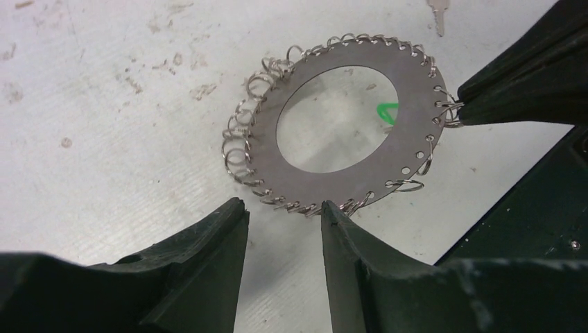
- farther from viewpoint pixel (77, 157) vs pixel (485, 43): pixel (485, 43)
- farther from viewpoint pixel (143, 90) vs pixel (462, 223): pixel (462, 223)
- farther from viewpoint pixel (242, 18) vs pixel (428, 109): pixel (242, 18)
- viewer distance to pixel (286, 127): 24.6 cm
